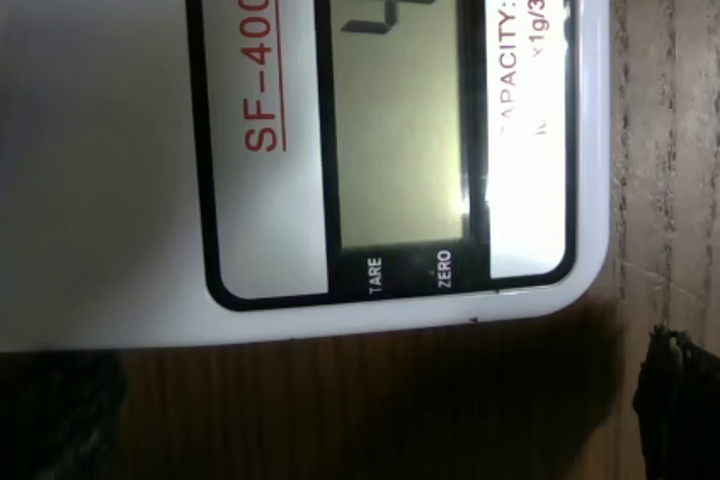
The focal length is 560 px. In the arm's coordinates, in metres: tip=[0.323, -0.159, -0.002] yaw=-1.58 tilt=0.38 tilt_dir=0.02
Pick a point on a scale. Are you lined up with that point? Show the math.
Scale: pixel (40, 89)
Where the gripper would land: (380, 353)
Gap right in the image: about -0.047 m
Gap up in the image: about 0.047 m
Image right, in the arm's axes = (cos(yaw), sin(yaw)) = (cos(-1.58), sin(-1.58)) = (-0.009, -1.000)
Image up, in the arm's axes = (-sin(yaw), cos(yaw)) = (1.000, -0.009)
Move = gap right * image right + gap up * image up = -0.047 * (-0.009, -1.000) + 0.047 * (1.000, -0.009) = (0.047, 0.047) m
New position = tip + move = (0.323, -0.159) + (0.047, 0.047) = (0.370, -0.112) m
Length of the move = sqrt(0.047^2 + 0.047^2) = 0.066 m
Lined up (within 0.02 m)? 0.066 >= 0.02, so no
